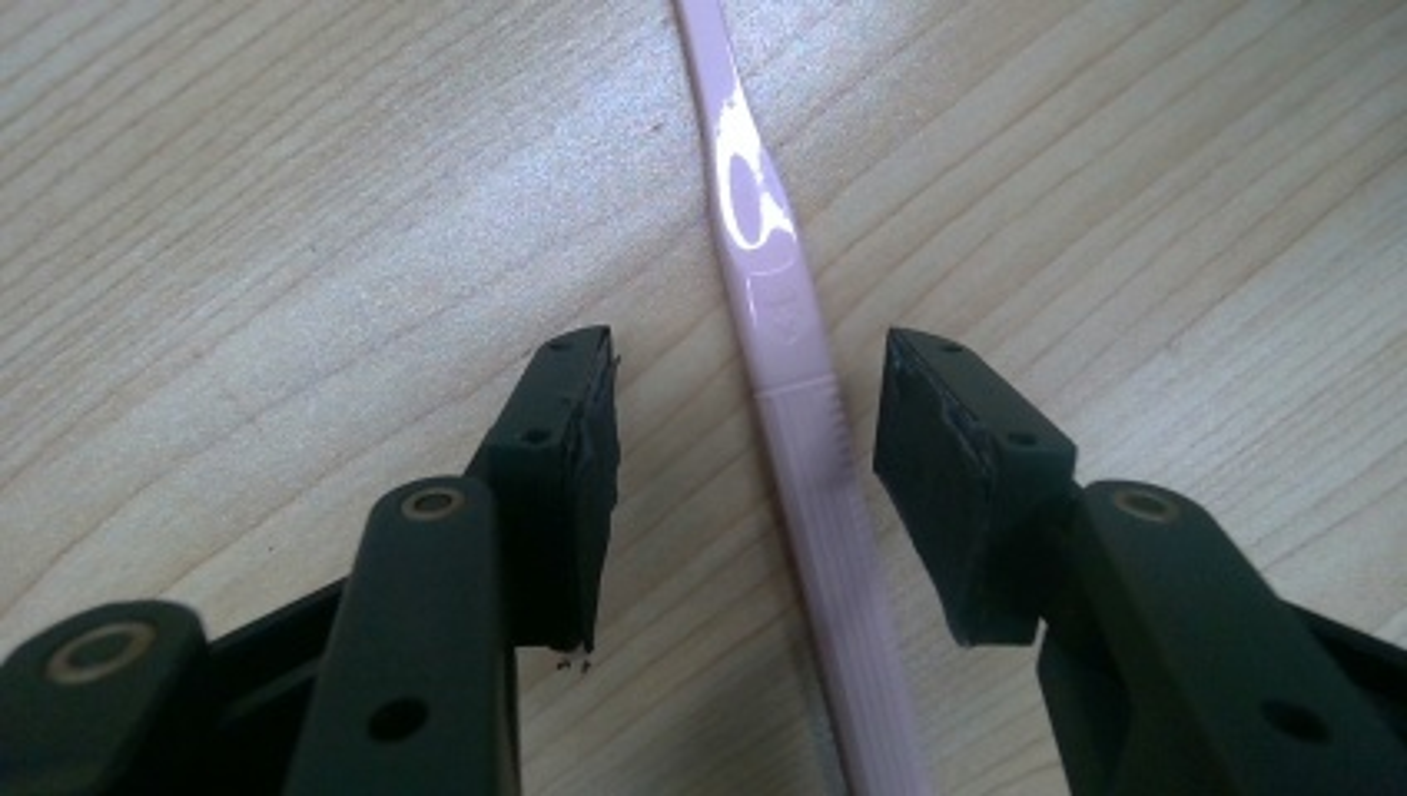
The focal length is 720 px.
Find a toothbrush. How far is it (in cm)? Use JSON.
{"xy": [778, 323], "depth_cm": 11.2}
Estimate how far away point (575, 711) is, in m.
0.12
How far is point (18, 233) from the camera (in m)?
0.10
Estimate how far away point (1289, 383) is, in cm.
12.5
